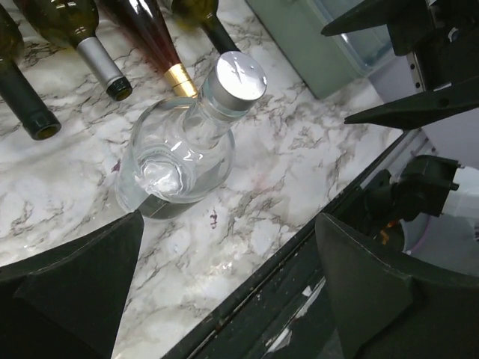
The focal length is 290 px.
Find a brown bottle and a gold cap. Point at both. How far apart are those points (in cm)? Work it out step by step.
Brown bottle: pixel (140, 18), depth ≈ 37.0 cm
Gold cap: pixel (177, 76), depth ≈ 38.8 cm
Difference in the image plane ≈ 8.1 cm
Depth difference = 38.8 − 37.0 = 1.8 cm
Straight-line distance = √(difference in the image plane² + depth difference²) = √(8.1² + 1.8²) = 8.3 cm
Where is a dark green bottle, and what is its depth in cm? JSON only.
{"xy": [39, 121], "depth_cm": 27.5}
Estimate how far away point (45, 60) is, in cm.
35.0
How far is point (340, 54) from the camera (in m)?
0.47
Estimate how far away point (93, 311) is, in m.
0.10
